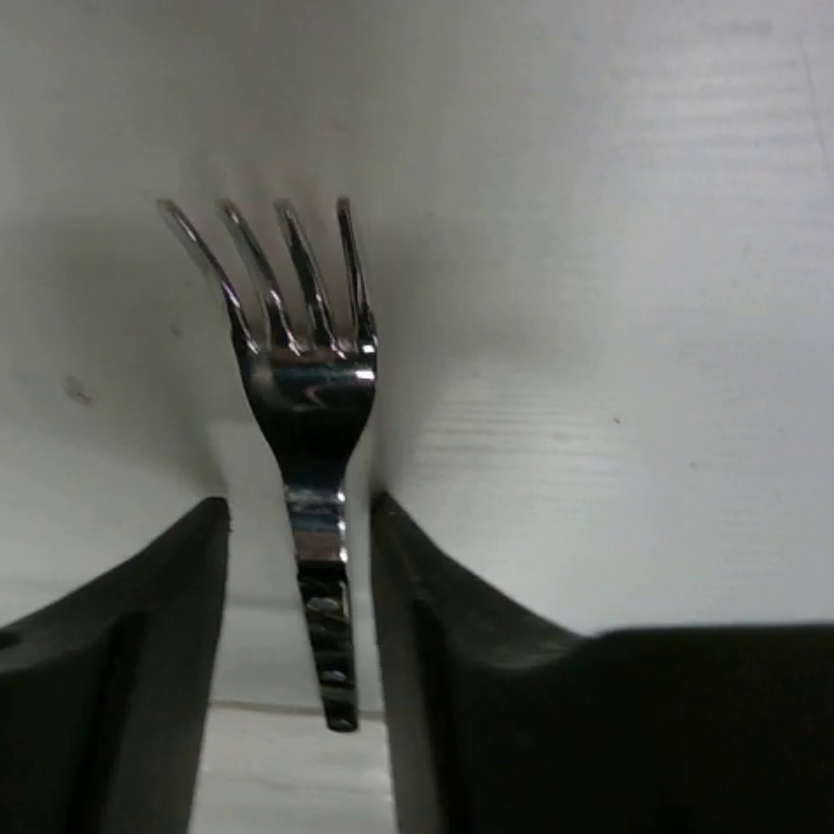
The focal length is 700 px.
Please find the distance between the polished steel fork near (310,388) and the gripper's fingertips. About 4.3 cm
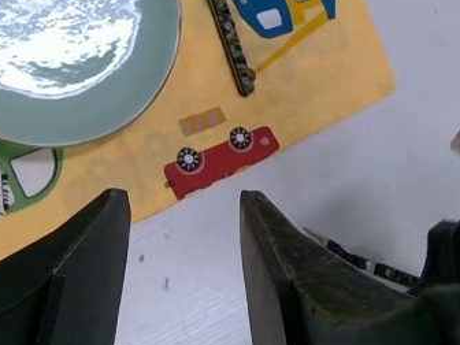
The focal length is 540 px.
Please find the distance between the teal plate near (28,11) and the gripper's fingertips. About 26.5 cm
